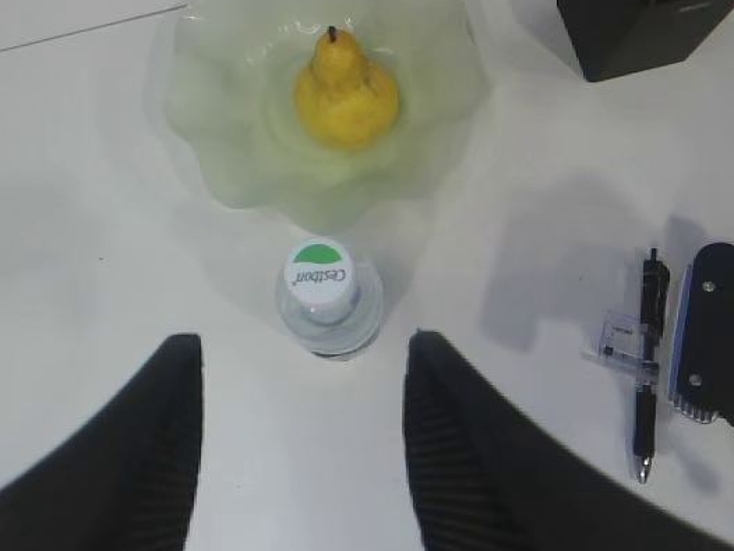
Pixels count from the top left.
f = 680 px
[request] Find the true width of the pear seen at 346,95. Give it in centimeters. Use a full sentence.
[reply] A grasp on the pear seen at 346,95 requires a jaw opening of about 6.6 cm.
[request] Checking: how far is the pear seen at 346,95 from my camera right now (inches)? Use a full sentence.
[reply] The camera sees the pear seen at 346,95 at a depth of 17.6 in.
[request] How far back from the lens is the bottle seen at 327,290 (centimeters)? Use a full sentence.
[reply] From the lens, the bottle seen at 327,290 is about 30.2 cm away.
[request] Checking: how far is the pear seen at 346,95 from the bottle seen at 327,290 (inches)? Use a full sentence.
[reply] The vector from the pear seen at 346,95 to the bottle seen at 327,290 has a length of 7.2 in.
